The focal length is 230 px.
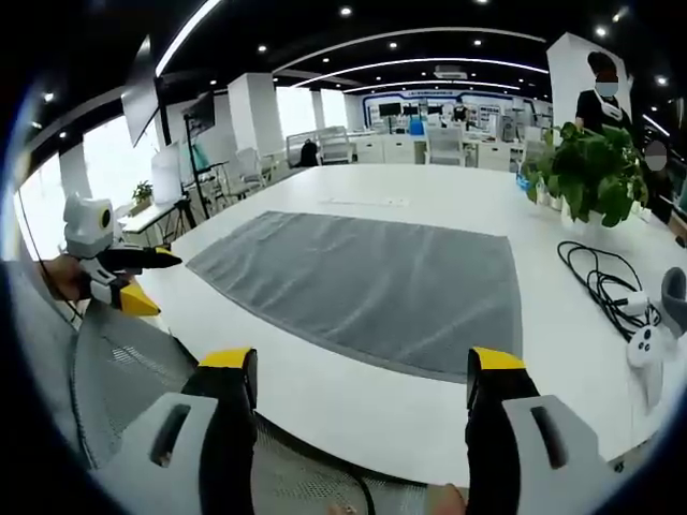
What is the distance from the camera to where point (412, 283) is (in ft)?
1.116

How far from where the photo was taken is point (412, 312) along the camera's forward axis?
0.950 ft

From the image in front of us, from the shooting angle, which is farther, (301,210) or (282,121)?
(282,121)

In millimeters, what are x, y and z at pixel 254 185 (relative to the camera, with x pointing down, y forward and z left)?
(-990, 3083, 1507)

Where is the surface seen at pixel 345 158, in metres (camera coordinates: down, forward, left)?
(-1.284, 2.967, 0.140)

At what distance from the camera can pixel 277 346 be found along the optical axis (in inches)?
10.49

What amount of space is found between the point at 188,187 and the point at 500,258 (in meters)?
2.785

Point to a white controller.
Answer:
(641, 344)

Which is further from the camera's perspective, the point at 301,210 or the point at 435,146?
the point at 435,146

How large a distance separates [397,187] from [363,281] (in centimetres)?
51.3

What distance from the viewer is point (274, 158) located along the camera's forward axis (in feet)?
11.711

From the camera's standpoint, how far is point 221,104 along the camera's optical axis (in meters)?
3.770

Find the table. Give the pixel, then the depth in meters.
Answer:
[376,412], 0.182 meters

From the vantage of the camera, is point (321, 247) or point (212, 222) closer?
point (321, 247)

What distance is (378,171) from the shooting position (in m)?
1.028

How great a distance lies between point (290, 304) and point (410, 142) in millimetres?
2742

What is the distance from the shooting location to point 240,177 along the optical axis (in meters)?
3.212

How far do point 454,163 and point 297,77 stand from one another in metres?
4.998

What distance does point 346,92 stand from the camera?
5.792 m
